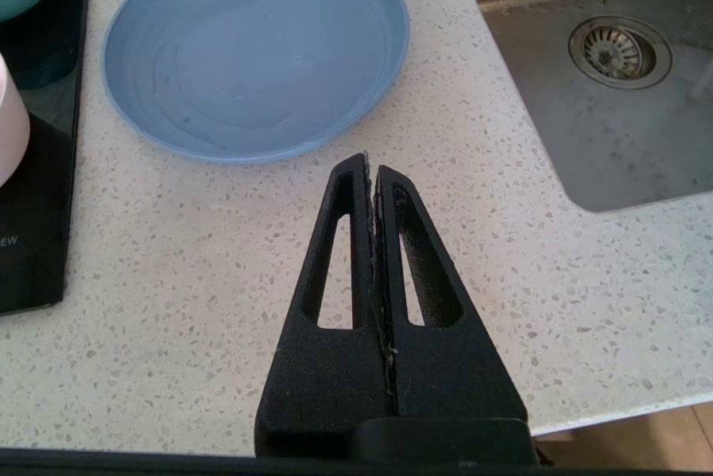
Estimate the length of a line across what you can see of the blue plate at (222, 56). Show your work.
True size ≈ 19.8 cm
Edges: (106, 86), (405, 11)
Size in the image = √((405 - 106)² + (86 - 11)²) = 308 px
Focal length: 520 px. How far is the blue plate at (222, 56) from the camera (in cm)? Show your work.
Distance = focal length × true size / size in the image = 520 × 19.8 / 308 = 33.4 cm
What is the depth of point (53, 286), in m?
0.280
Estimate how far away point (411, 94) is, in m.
0.335
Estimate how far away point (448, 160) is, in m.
0.308
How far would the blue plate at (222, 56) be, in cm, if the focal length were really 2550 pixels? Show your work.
Distance = focal length × true size / size in the image = 2550 × 19.8 / 308 = 163.9 cm
